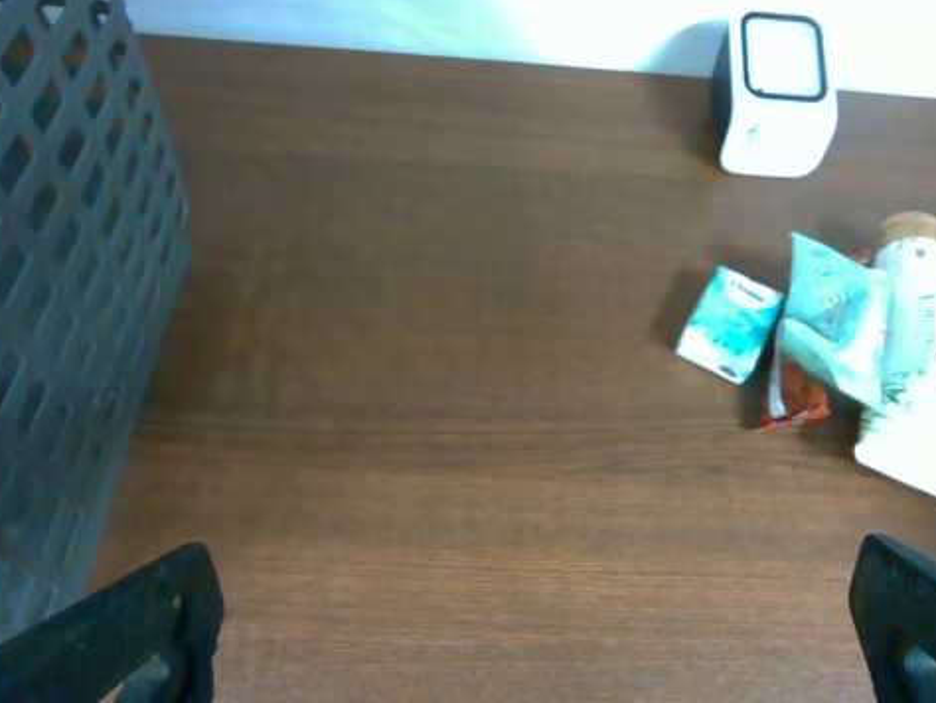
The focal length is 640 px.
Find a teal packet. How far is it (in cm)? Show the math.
Position in the image: (725, 334)
Edges: (698, 308), (765, 341)
Size in pixels = sqrt((765 - 698)**2 + (341 - 308)**2) = 75 px
Physical size ~ 5.1 cm
Distance = focal length * physical size / size in pixels = 640 * 5.1 / 75 = 43.5 cm
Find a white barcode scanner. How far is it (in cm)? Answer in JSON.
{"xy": [773, 99], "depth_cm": 52.8}
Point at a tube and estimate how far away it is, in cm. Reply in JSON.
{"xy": [905, 447], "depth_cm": 40.3}
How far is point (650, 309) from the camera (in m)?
0.483
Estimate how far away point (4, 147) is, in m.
0.244
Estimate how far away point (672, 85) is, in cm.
63.1
